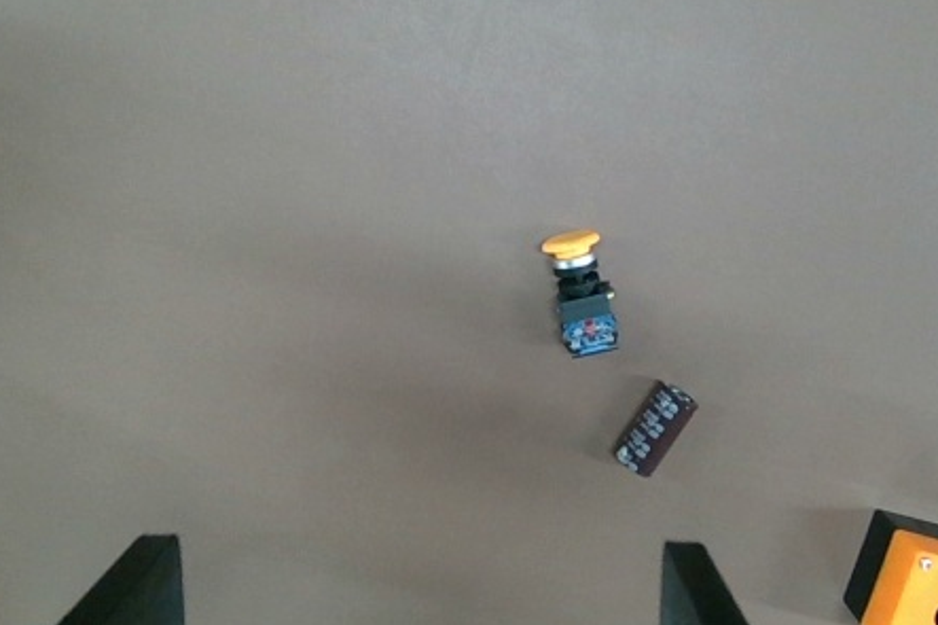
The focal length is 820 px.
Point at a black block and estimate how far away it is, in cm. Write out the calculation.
Pixel: (653, 426)
Opposite edges: (627, 469), (680, 390)
Size in pixels = √((680 − 627)² + (469 − 390)²) = 95 px
Actual size ≈ 6.6 cm
Depth = focal length × actual size / size in pixels = 820 × 6.6 / 95 = 57.0 cm
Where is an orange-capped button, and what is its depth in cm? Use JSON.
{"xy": [579, 293], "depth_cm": 54.6}
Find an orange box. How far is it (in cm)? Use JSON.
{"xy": [934, 598], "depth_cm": 53.3}
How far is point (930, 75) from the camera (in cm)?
54.2
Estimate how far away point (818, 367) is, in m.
0.574
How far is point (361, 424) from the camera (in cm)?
58.7
